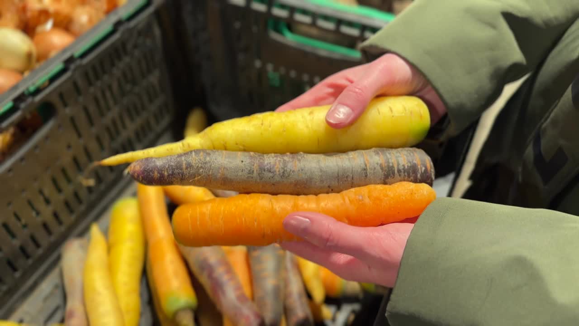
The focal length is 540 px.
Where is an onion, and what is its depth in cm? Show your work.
Location: (51, 42)
Edge pixels: (36, 49), (70, 33)
Size in pixels = √((70 - 36)² + (49 - 33)²) = 38 px
Physical size ≈ 5.5 cm
Distance = focal length · physical size / size in pixels = 540 · 5.5 / 38 = 78.2 cm
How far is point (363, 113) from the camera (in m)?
0.570
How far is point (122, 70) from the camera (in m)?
0.801
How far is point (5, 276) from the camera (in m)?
0.705
